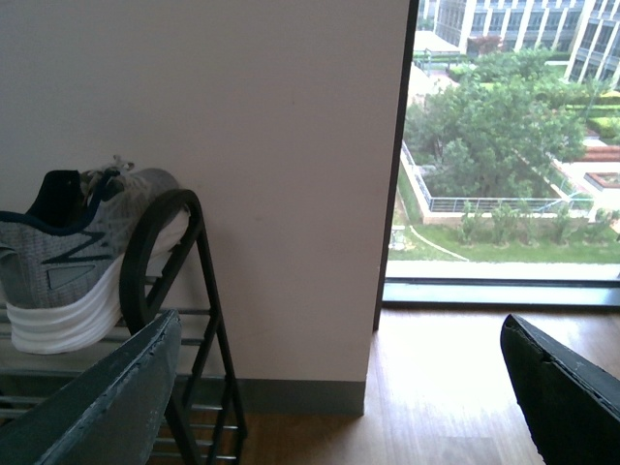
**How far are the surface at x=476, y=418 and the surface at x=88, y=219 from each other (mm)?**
My estimate is 835 millimetres.

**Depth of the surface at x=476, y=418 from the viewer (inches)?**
32.0 inches.

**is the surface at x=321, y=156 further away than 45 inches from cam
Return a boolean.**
false

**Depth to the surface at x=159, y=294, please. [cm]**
Around 35.9 centimetres.

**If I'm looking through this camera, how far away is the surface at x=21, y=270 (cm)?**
The depth is 28.9 centimetres.

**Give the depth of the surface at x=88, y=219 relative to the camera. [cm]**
The camera is 30.9 centimetres from the surface at x=88, y=219.

